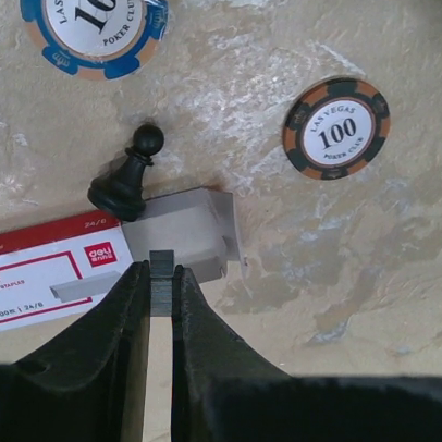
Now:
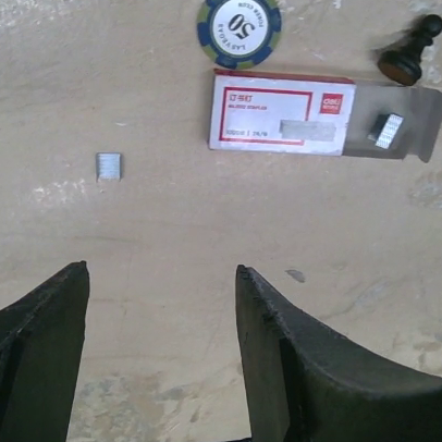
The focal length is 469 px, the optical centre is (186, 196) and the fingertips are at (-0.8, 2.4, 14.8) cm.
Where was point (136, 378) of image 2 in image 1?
out of view
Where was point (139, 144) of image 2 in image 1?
out of view
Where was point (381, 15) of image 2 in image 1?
[88, 139]
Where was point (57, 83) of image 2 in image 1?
out of view
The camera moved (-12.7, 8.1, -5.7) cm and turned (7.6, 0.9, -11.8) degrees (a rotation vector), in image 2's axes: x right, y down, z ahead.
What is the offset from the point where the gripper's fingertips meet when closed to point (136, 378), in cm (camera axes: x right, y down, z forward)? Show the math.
Match in image 1: out of view, so can't triangulate
Depth by eye ≈ 31.6 cm
Right of the camera = (x - centre x) · depth / focal length = (136 - 186) · 31.6 / 469 = -3.4 cm
Down from the camera = (y - centre y) · depth / focal length = (378 - 196) · 31.6 / 469 = 12.3 cm
Offset = (right, down, depth) - fingertips = (-3.4, 12.3, 31.6) - (-0.8, 2.4, 14.8) = (-2.6, 9.9, 16.8) cm
Would closing now pinch that exact spot? no
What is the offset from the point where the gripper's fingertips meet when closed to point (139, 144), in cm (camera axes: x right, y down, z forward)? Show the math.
Match in image 1: out of view, so can't triangulate
Depth by eye ≈ 24.5 cm
Right of the camera = (x - centre x) · depth / focal length = (139 - 186) · 24.5 / 469 = -2.5 cm
Down from the camera = (y - centre y) · depth / focal length = (144 - 196) · 24.5 / 469 = -2.7 cm
Offset = (right, down, depth) - fingertips = (-2.5, -2.7, 24.5) - (-0.8, 2.4, 14.8) = (-1.7, -5.1, 9.7) cm
Would closing now pinch that exact spot? no
